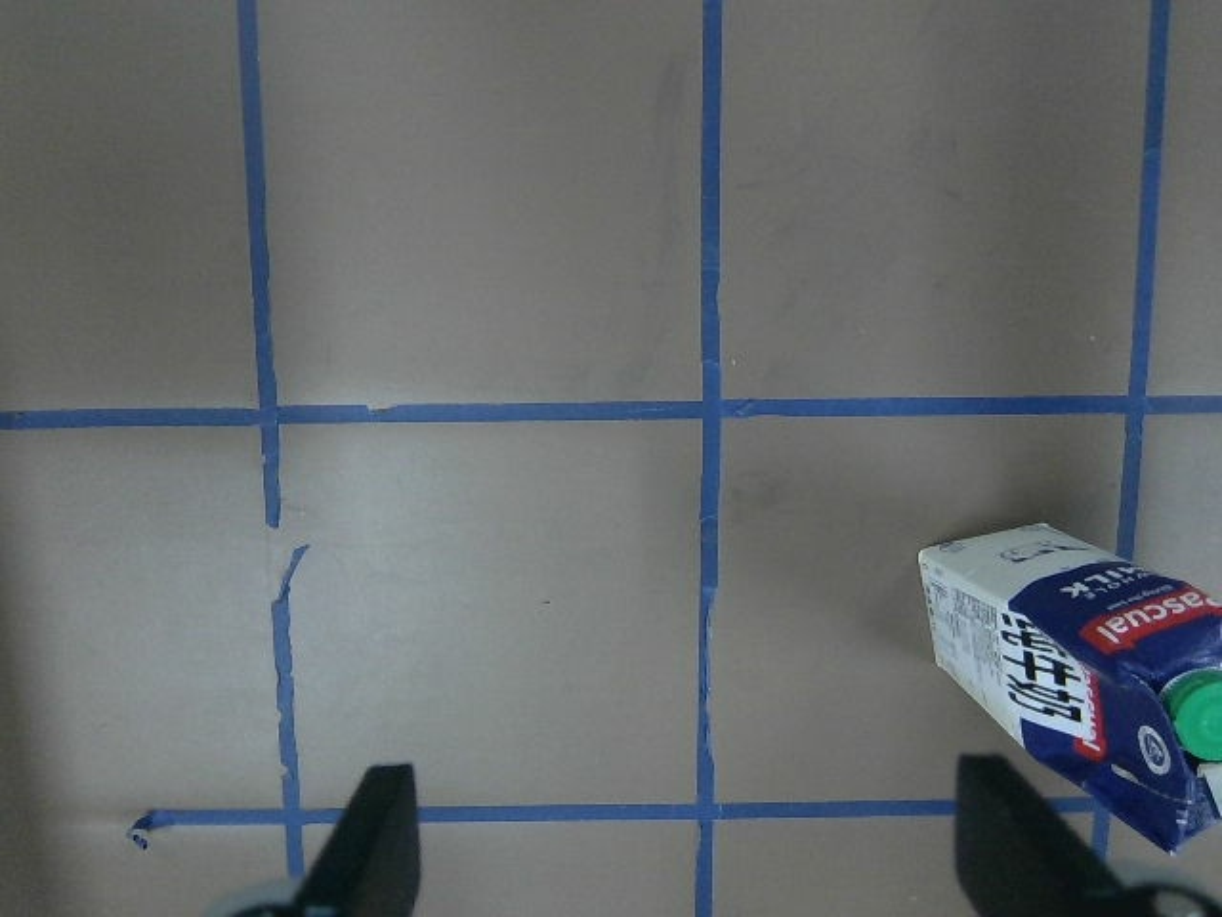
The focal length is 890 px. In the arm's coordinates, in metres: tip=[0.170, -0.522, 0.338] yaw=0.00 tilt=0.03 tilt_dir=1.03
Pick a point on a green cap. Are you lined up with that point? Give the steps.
Green cap: pixel (1194, 696)
Spot straight below the gripper: (632, 516)
Gap right in the picture ≈ 0.199 m
Gap up in the picture ≈ -0.044 m
Picture right, in the arm's axes = (cos(yaw), sin(yaw)) = (cos(0.00), sin(0.00)) = (1.000, 0.000)
Picture up, in the arm's axes = (-sin(yaw), cos(yaw)) = (0.000, 1.000)
Move = gap right · picture right + gap up · picture up = 0.199 · (1.000, 0.000) + (-0.044) · (0.000, 1.000) = (0.199, -0.044) m
New position = tip + move = (0.170, -0.522) + (0.199, -0.044) = (0.369, -0.566) m
Length of the move = √(0.199² + (-0.044)²) = 0.204 m
Lined up (within 0.02 m)? 0.204 ≥ 0.02, so no
